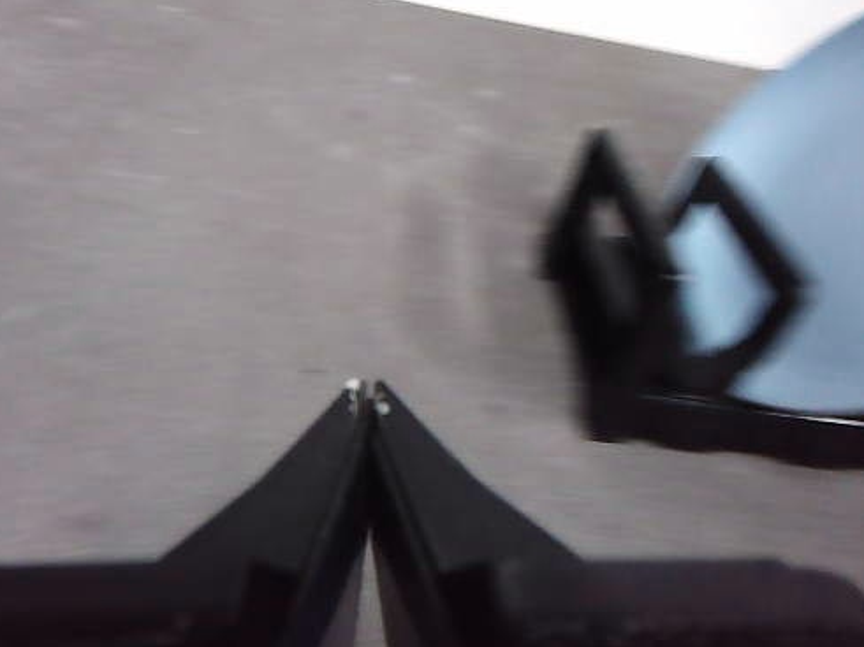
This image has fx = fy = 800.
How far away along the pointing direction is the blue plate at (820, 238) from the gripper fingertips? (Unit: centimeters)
21.6cm

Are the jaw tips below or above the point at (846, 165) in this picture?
below

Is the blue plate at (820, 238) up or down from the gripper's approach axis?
down

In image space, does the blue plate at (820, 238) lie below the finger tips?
no

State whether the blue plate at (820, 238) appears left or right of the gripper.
right

